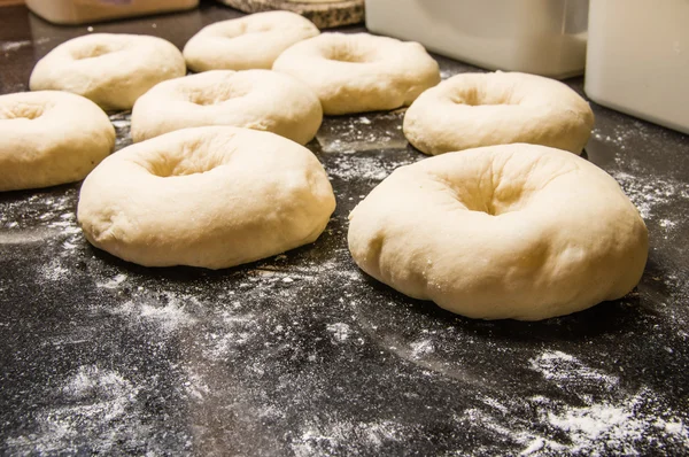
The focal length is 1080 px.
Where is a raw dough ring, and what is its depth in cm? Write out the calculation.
Location: (502, 233)
Endpoints: (350, 226), (647, 240)
Apparent size = √((647 − 350)² + (240 − 226)²) = 297 px
Physical size ≈ 10.3 cm
Distance = focal length × physical size / apparent size = 1080 × 10.3 / 297 = 37.5 cm
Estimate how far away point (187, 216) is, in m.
0.41
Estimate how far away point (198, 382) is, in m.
0.35
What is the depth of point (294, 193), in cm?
41.8
